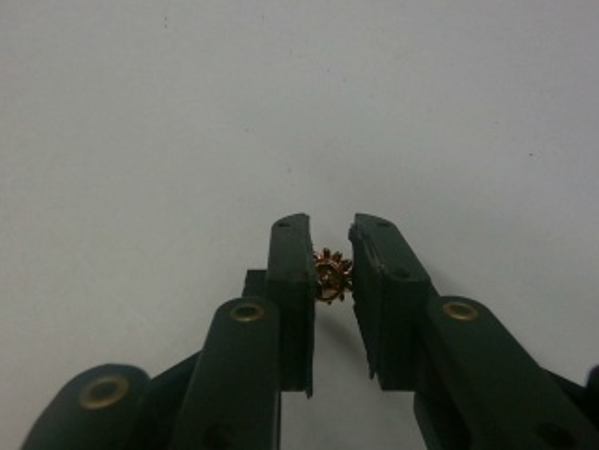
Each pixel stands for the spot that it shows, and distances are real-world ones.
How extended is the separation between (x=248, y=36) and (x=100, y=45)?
7.1 cm

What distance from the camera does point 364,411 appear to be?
116 millimetres

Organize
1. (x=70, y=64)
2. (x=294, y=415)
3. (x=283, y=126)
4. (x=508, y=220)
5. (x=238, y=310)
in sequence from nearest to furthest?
(x=238, y=310), (x=294, y=415), (x=508, y=220), (x=283, y=126), (x=70, y=64)

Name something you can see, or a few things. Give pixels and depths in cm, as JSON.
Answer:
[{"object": "small brass gear", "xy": [330, 274], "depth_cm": 10.1}]

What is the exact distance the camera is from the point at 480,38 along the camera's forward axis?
0.584 feet

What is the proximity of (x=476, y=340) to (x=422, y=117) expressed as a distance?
0.384 feet

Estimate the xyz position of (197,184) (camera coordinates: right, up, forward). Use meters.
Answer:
(-0.038, 0.015, 0.153)

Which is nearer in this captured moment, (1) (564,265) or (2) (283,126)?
(1) (564,265)

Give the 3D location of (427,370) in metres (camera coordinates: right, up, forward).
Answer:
(0.022, -0.025, 0.070)

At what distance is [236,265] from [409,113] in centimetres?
9.0

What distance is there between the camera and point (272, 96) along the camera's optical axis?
0.17 meters

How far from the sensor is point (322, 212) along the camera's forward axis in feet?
0.47

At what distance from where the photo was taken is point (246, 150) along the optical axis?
0.16 meters

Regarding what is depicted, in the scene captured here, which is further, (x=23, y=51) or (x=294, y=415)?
(x=23, y=51)

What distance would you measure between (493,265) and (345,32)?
12.1cm

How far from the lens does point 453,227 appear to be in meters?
0.14

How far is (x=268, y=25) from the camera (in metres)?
0.19

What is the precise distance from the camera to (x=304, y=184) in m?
0.15
